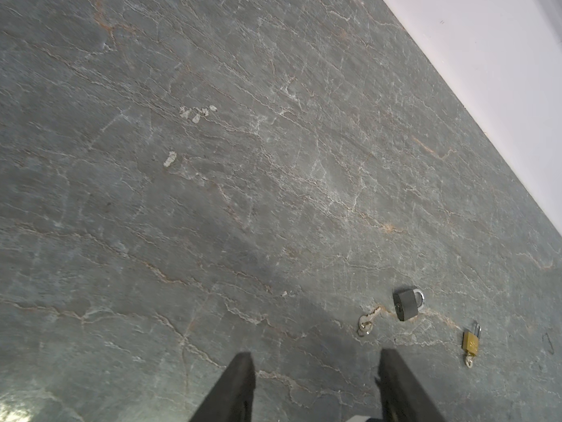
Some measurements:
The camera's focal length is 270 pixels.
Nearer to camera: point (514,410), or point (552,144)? point (514,410)
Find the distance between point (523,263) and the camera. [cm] 50.1
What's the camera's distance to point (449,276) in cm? 39.2
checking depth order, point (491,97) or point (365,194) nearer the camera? point (365,194)
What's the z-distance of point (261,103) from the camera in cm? 31.8
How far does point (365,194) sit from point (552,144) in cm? 51.2
